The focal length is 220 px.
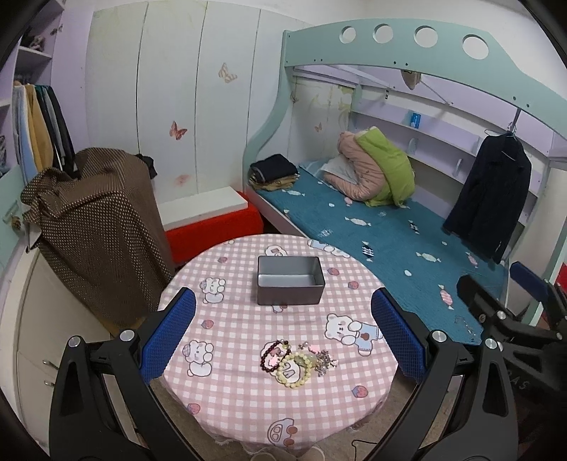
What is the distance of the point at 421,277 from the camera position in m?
0.925

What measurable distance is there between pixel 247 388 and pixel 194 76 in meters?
1.536

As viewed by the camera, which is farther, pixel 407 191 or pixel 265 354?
pixel 407 191

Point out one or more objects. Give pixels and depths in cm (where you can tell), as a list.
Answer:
- dark bead bracelet (271, 355)
- red bench (213, 227): 133.4 cm
- empty grey tin box (290, 280)
- cream bead bracelet (295, 369)
- round pink checked table (227, 390): 29.5 cm
- brown dotted cover (96, 227)

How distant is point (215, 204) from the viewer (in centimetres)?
141.2

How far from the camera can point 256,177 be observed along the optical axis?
1.513 m

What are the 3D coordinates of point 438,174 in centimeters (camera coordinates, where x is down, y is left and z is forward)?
(-44.4, -127.2, 142.6)

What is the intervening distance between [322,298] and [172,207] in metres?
1.236

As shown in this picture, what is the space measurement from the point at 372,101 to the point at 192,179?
1764 millimetres

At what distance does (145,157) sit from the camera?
3.376 feet

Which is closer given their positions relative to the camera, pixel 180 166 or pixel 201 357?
pixel 201 357

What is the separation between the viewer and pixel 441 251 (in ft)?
3.630

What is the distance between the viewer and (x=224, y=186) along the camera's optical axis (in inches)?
64.06

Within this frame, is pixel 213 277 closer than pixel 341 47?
Yes

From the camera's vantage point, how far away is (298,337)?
0.403m

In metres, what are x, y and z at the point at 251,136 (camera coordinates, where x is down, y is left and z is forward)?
(-0.689, 0.243, 1.530)

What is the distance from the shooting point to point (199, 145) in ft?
4.403

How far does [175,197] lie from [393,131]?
1887mm
